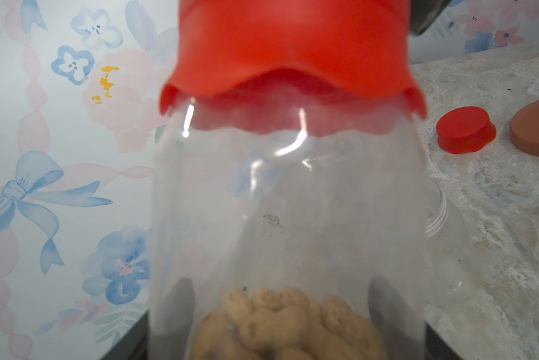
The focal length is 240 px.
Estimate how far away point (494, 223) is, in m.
0.27
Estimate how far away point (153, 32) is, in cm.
47.4
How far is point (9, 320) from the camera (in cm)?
41.9
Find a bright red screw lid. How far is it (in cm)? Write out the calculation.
Location: (466, 130)
Edge pixels: (463, 107), (469, 152)
Span in the image = sqrt((469 - 463)^2 + (152 - 107)^2) = 45 px
Actual span: about 6.7 cm
Depth = focal length * actual span / span in the image = 240 * 6.7 / 45 = 35.7 cm
